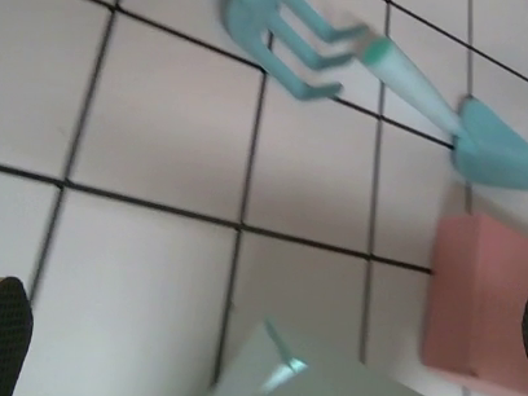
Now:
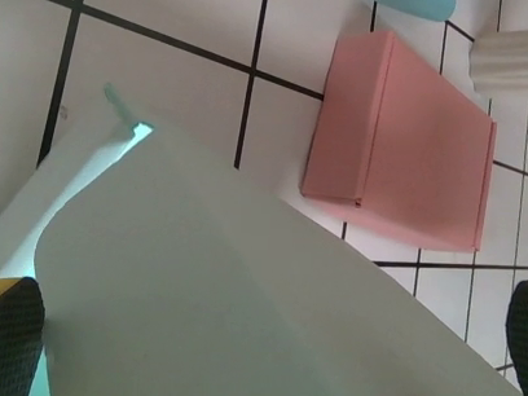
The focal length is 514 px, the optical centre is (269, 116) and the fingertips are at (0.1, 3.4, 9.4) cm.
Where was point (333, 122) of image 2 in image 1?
[443, 296]
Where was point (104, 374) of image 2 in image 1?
out of view
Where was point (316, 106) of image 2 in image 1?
[426, 280]
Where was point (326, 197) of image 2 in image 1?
[445, 367]
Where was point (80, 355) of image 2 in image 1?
out of view
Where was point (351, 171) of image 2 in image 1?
[464, 344]
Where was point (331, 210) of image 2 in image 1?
[452, 378]
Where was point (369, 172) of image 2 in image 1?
[481, 345]
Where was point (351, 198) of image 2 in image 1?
[468, 369]
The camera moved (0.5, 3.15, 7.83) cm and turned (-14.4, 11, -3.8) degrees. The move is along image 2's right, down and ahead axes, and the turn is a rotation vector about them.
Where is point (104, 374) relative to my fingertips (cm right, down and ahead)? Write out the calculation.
Same point in image 1: out of view, so can't triangulate
Depth ≈ 8.9 cm
Right of the camera = (x - centre x) × depth / focal length = (104 - 269) × 8.9 / 514 = -2.9 cm
Down from the camera = (y - centre y) × depth / focal length = (374 - 116) × 8.9 / 514 = 4.5 cm
Offset = (right, down, depth) - fingertips = (-2.9, 4.5, 8.9) - (0.1, 3.4, 9.4) = (-3.0, 1.1, -0.5) cm
Is that point where the fingertips would close? maybe
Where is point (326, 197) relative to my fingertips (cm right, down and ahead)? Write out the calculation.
Same point in image 1: (445, 367)
Lens distortion: small, but the shift is too small to rely on once the turn is undone
Depth ≈ 28.7 cm
Right of the camera = (x - centre x) × depth / focal length = (326 - 269) × 28.7 / 514 = 3.2 cm
Down from the camera = (y - centre y) × depth / focal length = (197 - 116) × 28.7 / 514 = 4.5 cm
Offset = (right, down, depth) - fingertips = (3.2, 4.5, 28.7) - (0.1, 3.4, 9.4) = (3.1, 1.1, 19.3) cm
Is that point where the fingertips would close? no
